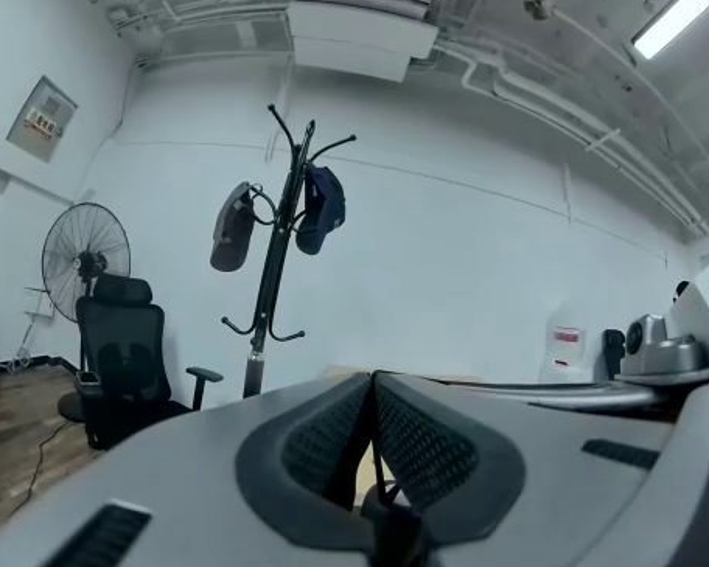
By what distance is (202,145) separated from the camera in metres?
1.56

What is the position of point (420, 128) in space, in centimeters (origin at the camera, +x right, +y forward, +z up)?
(53.2, 164.0, 127.4)

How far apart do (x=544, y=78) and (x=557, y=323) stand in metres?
2.19

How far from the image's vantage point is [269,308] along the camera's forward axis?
681 mm

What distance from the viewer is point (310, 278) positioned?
61.86 inches

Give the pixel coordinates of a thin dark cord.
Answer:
(380,482)

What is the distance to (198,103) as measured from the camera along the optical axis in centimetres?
154.9

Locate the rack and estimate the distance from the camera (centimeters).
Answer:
[279, 252], 69.1 centimeters

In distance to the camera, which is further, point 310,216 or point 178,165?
point 178,165

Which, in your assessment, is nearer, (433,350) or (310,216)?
(310,216)

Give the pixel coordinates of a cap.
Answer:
(321, 208)

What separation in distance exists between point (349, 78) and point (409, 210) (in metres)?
1.35

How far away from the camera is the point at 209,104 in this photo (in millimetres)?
1557

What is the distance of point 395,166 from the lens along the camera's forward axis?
1.62 m

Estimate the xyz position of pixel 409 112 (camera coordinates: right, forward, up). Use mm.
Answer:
(449, 1640, 1431)

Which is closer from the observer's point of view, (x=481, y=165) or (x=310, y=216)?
(x=310, y=216)

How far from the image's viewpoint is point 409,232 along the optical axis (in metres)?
1.61

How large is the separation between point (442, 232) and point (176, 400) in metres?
2.38

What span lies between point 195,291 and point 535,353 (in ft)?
8.84

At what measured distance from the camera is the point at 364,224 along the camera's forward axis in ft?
5.24
